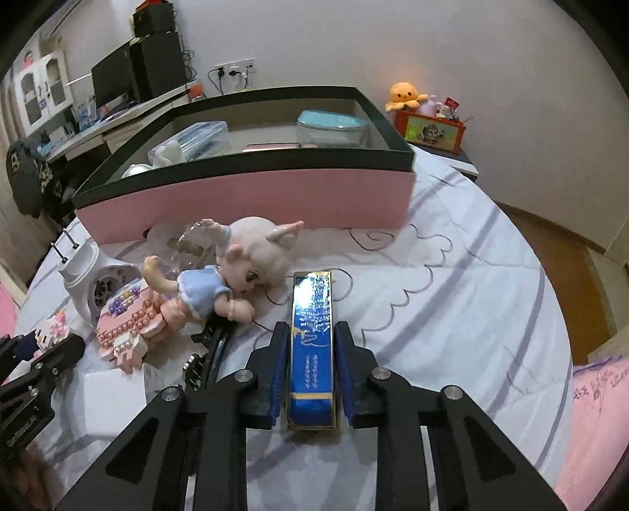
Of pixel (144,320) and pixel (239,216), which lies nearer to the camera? pixel (144,320)
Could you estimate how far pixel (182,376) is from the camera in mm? 99 millimeters
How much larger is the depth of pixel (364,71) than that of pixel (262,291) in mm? 731 millimeters
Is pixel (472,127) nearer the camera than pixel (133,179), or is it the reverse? pixel (133,179)
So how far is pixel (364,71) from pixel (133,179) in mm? 1231 millimeters
